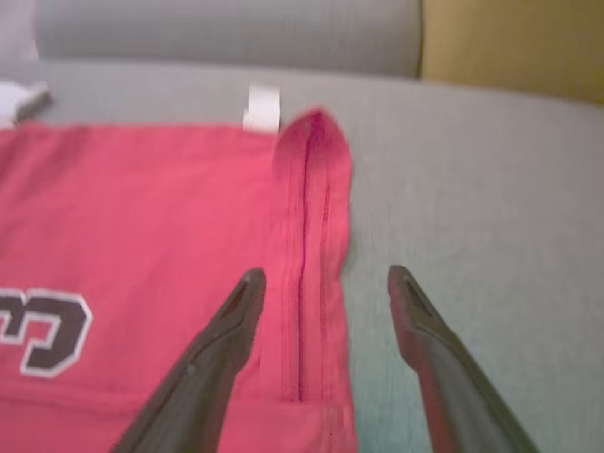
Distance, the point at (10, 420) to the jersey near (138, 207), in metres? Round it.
Around 0.13 m
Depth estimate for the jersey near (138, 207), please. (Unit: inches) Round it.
Around 8 in
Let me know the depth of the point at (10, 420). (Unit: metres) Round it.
Around 0.14 m
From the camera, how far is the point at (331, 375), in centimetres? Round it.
Around 15 cm
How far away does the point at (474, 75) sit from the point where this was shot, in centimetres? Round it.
Around 36 cm
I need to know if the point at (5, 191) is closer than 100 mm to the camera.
No
